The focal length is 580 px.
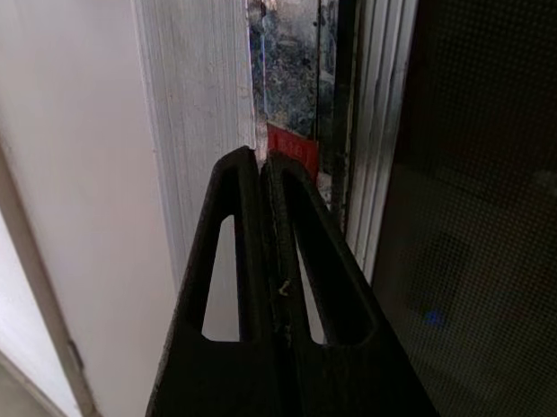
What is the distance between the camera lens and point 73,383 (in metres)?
1.267

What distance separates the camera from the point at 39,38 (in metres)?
0.596

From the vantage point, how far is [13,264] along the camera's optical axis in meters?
1.024

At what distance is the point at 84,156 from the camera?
2.227ft

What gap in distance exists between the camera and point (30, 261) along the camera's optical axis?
3.316 feet

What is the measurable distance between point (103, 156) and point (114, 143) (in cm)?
4.4

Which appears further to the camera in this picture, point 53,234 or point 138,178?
point 53,234

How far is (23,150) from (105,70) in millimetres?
309

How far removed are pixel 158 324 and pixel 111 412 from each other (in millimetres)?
569

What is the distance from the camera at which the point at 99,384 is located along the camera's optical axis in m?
1.194

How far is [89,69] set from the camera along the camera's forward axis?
566mm

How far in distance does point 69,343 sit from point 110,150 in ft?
2.200

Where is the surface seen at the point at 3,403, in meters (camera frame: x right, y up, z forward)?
(-0.780, -0.553, 1.579)

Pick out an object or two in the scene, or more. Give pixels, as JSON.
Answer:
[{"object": "latch", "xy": [291, 50]}]

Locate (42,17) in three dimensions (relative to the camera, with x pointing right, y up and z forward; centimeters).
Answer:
(-24.5, 19.8, 57.1)

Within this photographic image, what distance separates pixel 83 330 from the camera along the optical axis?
1.056 metres
